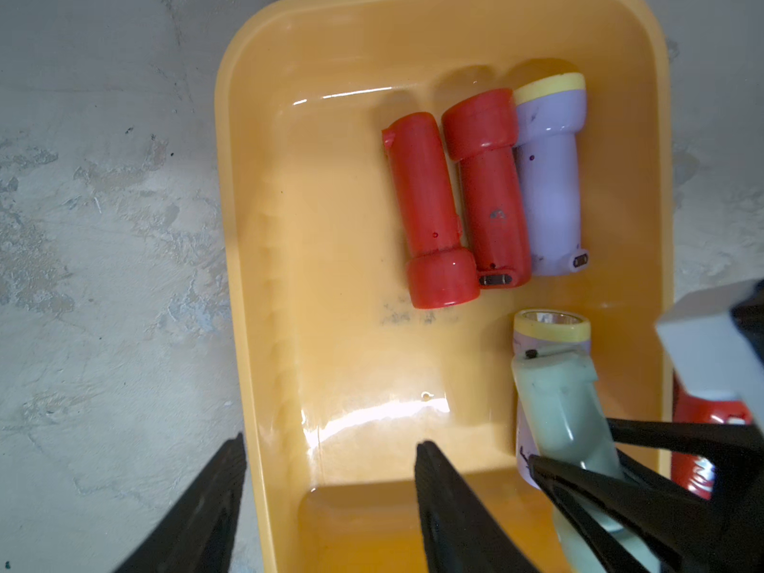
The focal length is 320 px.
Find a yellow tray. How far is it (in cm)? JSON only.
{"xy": [365, 375], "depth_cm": 25.2}
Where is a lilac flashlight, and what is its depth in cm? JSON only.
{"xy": [550, 100], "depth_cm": 20.1}
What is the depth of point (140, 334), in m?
0.250
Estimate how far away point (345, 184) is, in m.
0.241
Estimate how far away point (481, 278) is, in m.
0.223
